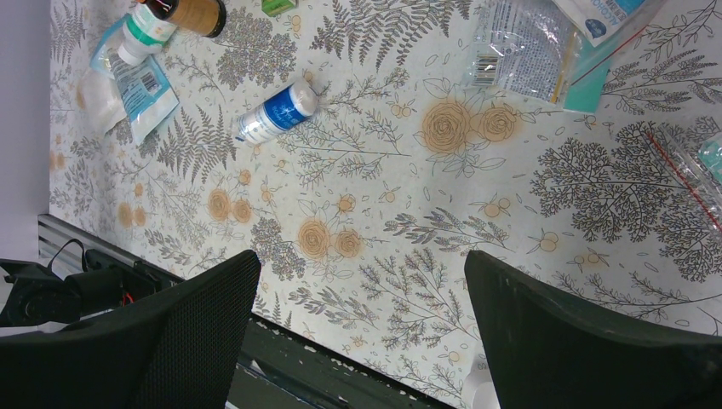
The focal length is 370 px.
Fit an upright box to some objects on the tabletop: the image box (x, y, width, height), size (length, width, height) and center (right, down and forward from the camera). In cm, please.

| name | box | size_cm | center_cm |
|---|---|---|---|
| white cylindrical object | [232, 80, 86, 66] | [9.8, 3.3, 3.3] | [-8.2, -8.6, 37.2] |

